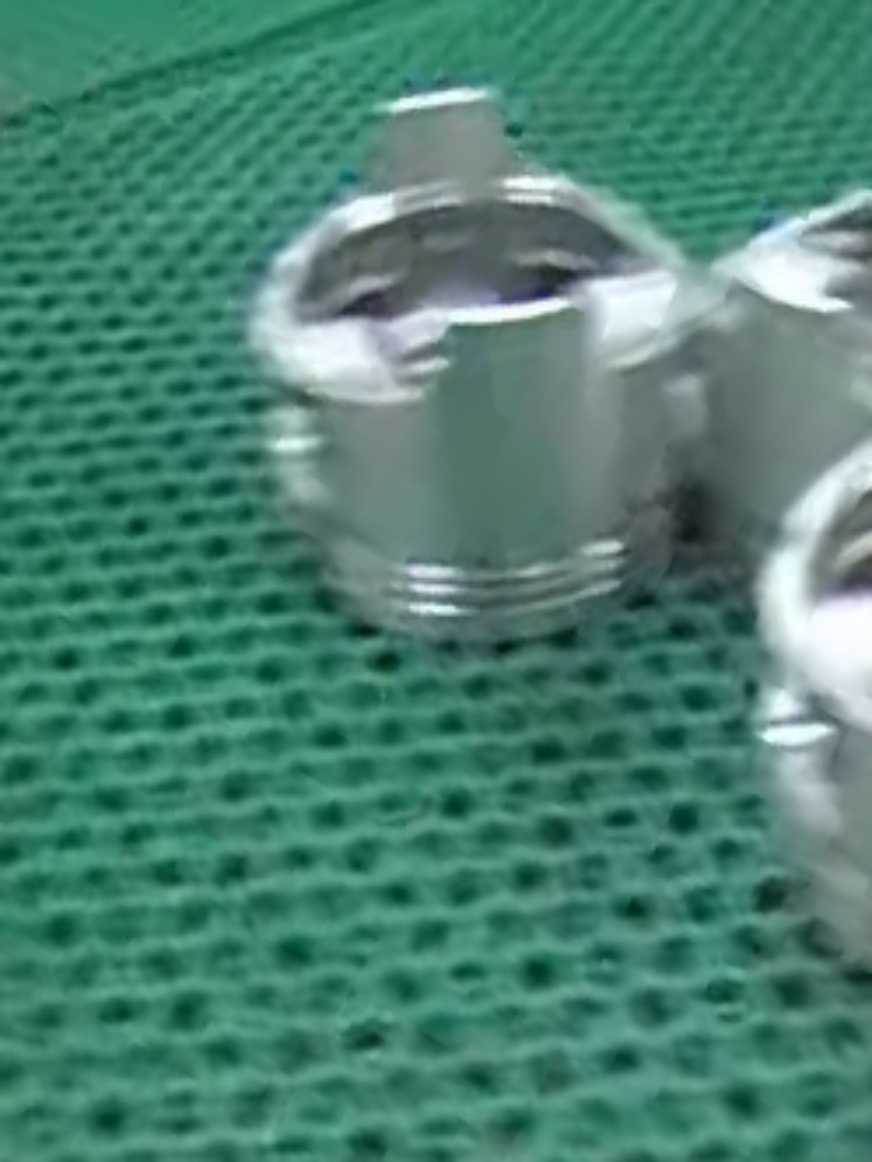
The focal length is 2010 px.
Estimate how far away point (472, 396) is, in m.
0.38
